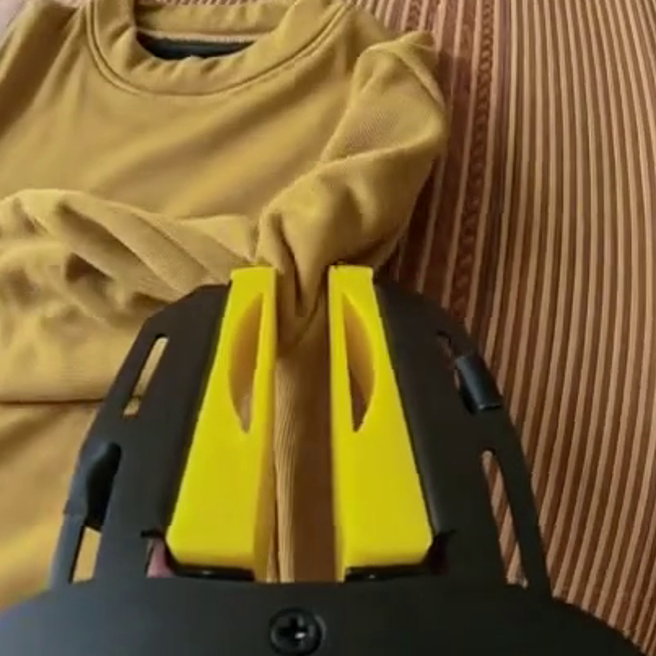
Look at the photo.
Seen from the camera, of pixel (614, 547) and pixel (640, 279) the further one is pixel (640, 279).
Seen from the camera, pixel (560, 240) lies at a depth of 21 cm.
Pixel (212, 106) has a depth from the camera of 22 cm.
The distance between the lens and pixel (570, 394) is 19 cm.
The distance from the camera to pixel (555, 316) is 20 cm.
From the lens, pixel (567, 329) is about 20 cm away.
